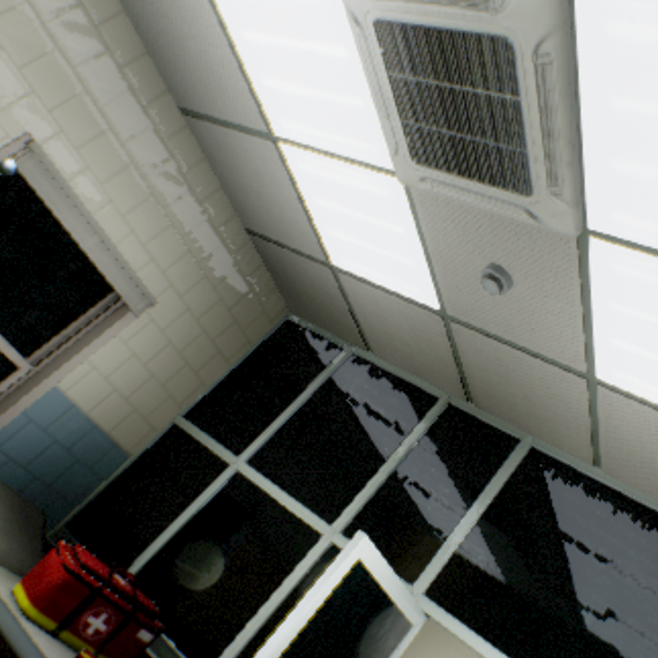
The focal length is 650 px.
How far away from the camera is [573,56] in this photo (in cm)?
205

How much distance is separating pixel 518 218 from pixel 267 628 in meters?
2.84

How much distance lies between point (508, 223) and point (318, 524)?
243cm

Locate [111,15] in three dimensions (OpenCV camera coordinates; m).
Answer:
(-1.20, -1.80, 4.10)

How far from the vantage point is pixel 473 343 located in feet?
12.7

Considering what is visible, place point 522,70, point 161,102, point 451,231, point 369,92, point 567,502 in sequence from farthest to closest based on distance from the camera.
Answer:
point 161,102
point 567,502
point 451,231
point 369,92
point 522,70

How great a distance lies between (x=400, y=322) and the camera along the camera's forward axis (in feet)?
14.4

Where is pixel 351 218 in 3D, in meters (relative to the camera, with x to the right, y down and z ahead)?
(0.16, -0.64, 3.88)

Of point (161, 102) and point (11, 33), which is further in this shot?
point (161, 102)

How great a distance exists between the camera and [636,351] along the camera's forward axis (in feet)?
9.19

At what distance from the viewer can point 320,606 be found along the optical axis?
3054 mm

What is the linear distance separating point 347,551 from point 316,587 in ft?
0.68

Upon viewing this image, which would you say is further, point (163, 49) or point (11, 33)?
point (163, 49)

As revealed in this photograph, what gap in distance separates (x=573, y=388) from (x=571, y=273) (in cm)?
89

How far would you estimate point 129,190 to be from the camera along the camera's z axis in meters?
4.54

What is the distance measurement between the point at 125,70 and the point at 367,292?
6.47 ft

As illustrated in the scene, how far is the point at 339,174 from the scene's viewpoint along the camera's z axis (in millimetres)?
3634

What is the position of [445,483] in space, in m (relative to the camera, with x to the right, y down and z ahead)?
(0.78, 1.02, 4.20)

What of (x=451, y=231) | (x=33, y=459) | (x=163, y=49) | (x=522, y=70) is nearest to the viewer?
(x=522, y=70)

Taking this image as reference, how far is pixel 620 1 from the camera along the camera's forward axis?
180cm

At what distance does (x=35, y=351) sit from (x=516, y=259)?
10.8 ft

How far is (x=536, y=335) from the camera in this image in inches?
130

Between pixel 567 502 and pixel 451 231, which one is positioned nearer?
pixel 451 231
